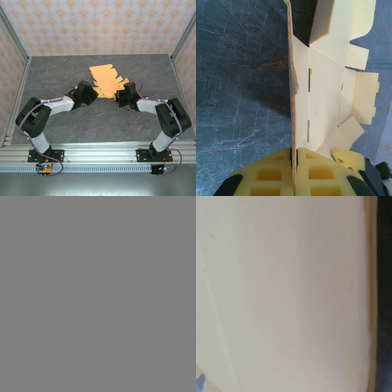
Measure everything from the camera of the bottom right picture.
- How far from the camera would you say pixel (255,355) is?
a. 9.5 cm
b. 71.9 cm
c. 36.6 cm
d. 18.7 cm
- d
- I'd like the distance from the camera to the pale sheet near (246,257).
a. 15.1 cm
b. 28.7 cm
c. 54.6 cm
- a
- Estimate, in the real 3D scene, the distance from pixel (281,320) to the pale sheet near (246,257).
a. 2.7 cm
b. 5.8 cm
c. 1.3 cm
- a
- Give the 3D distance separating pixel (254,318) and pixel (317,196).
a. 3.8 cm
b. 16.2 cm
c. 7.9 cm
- c
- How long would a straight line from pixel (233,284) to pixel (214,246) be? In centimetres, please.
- 1.7 cm
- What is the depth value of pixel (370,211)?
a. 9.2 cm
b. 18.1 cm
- a
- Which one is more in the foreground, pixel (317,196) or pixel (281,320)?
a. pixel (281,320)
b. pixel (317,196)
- b
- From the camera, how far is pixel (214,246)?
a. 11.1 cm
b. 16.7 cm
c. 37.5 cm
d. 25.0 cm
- b
